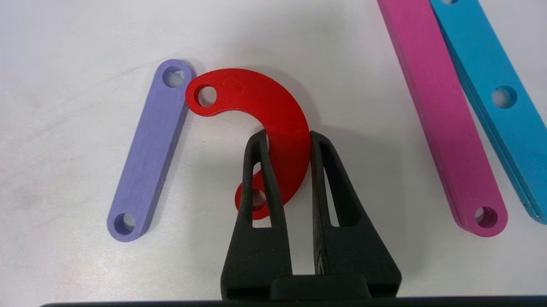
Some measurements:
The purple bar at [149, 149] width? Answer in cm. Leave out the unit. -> 2.0
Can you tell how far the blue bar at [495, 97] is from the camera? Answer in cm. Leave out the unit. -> 12.0
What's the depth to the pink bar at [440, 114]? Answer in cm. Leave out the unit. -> 11.9
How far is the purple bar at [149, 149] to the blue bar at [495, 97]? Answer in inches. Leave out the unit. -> 6.2
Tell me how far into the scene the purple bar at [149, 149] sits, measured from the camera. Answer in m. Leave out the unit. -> 0.127
